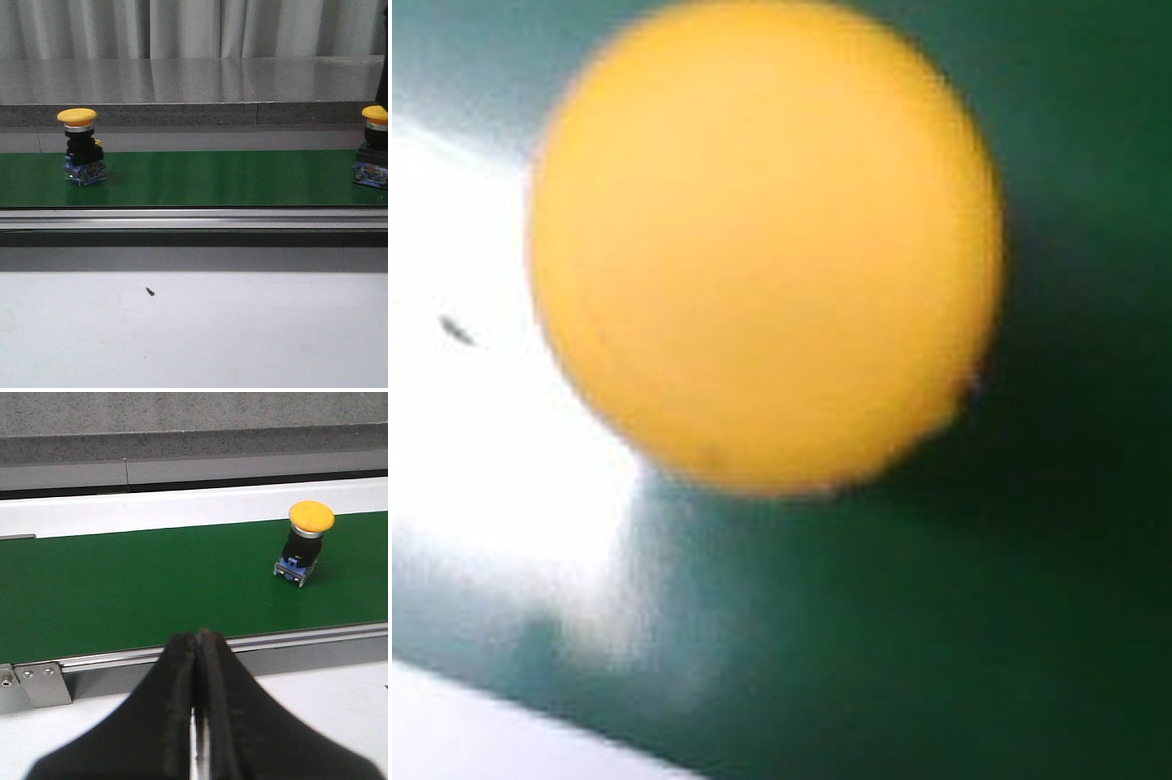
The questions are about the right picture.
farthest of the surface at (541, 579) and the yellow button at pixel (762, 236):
surface at (541, 579)
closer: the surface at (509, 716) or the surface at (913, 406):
surface at (913, 406)
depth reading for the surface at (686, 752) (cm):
21.3
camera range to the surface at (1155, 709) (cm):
21.0
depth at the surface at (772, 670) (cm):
21.2
